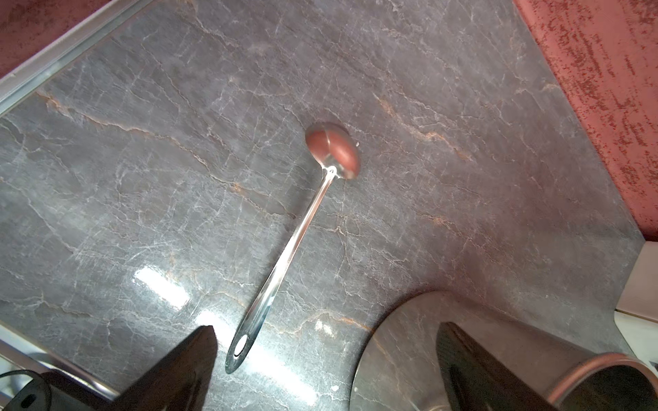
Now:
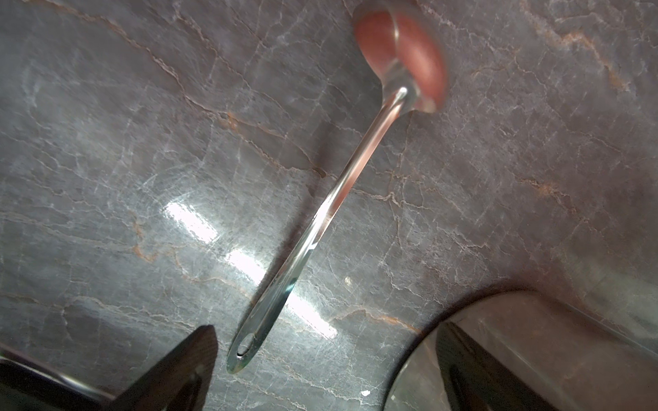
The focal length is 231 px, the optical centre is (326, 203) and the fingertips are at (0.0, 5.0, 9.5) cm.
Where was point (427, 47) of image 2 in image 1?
[345, 147]
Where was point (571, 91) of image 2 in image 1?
[438, 162]
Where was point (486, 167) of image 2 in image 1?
[396, 208]
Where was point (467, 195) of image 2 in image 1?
[388, 226]
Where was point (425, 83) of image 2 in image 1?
[346, 164]
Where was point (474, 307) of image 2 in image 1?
[407, 306]
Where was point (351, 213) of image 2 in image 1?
[313, 241]
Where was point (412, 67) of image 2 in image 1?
[338, 157]
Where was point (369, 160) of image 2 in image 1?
[319, 207]
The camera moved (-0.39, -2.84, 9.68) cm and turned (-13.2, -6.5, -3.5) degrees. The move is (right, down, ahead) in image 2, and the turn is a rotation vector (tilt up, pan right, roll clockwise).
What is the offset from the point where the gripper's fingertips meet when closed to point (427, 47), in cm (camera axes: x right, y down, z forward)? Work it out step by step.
In image 1: (345, 147)
Lens distortion: small
With the camera's turn undone = (345, 147) rotated by (13.2, 6.5, 3.5) degrees = (380, 87)
Parallax in x = 380 − 427 = -47 px
Pixels from centre = 380 − 326 = 54 px
Depth = (focal length × move right − pixels from centre × move ahead) / parallax = (231 × (-0.39) − 54 × 9.68) / (-47) = (-90.09 − 522.72) / (-47) = -612.81 / (-47) = 13.0 cm
Right of the camera ≈ 5.7 cm
Down from the camera ≈ -8.3 cm
Offset = (right, down, depth) − fingertips = (5.7, -8.3, 13.0) − (0.0, 5.0, 9.5) = (5.7, -13.3, 3.5) cm
Between the fingers? no
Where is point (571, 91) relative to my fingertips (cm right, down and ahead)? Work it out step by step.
In image 1: (438, 162)
Lens distortion: small
With the camera's turn undone = (438, 162) rotated by (13.2, 6.5, 3.5) degrees = (487, 108)
Parallax in x = 487 − 571 = -84 px
Pixels from centre = 487 − 326 = 161 px
Depth = (focal length × move right − pixels from centre × move ahead) / parallax = (231 × (-0.39) − 161 × 9.68) / (-84) = (-90.09 − 1558.48) / (-84) = -1648.57 / (-84) = 19.6 cm
Right of the camera ≈ 20.9 cm
Down from the camera ≈ -9.0 cm
Offset = (right, down, depth) − fingertips = (20.9, -9.0, 19.6) − (0.0, 5.0, 9.5) = (20.9, -14.0, 10.1) cm
Between the fingers? no
